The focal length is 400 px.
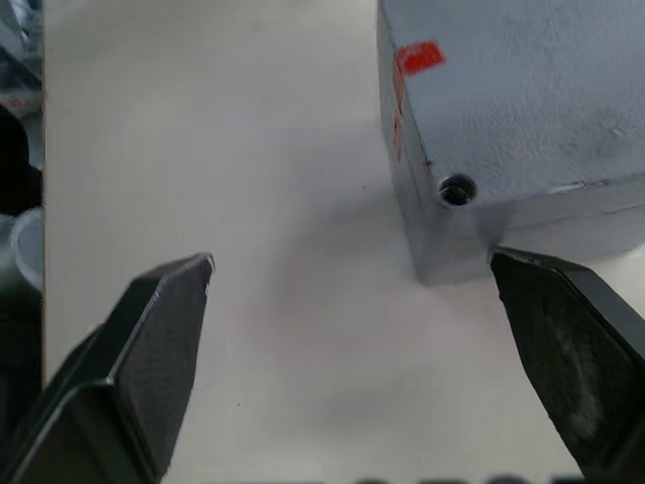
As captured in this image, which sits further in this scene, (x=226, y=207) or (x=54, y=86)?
(x=54, y=86)

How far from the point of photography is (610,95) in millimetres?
90

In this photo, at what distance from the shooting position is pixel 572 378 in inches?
2.74

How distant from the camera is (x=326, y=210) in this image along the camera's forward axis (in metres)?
0.15

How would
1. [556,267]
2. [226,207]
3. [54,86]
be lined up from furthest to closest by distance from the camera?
[54,86] > [226,207] > [556,267]

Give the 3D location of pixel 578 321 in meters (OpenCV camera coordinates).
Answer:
(0.044, 0.014, 0.068)

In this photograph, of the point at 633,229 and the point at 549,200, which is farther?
the point at 633,229

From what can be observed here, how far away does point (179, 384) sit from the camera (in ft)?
0.26

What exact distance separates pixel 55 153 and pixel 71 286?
75 mm

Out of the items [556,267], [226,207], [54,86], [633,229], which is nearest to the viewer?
[556,267]

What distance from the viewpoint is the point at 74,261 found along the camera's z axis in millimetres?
166

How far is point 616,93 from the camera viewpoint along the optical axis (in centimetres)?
9.0

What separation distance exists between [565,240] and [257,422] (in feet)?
0.34

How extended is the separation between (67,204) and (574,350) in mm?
197

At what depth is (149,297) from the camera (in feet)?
0.23

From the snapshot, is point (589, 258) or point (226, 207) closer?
point (589, 258)

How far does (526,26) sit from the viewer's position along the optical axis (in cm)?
9.9

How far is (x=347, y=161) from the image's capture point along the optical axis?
0.16m

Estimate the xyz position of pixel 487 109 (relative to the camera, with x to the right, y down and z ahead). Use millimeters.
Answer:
(39, -32, 94)

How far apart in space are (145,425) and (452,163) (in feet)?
0.26

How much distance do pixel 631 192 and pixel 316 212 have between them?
96mm

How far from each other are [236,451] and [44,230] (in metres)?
0.13

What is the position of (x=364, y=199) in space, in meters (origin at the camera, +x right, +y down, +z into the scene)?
(0.016, -0.016, 0.151)
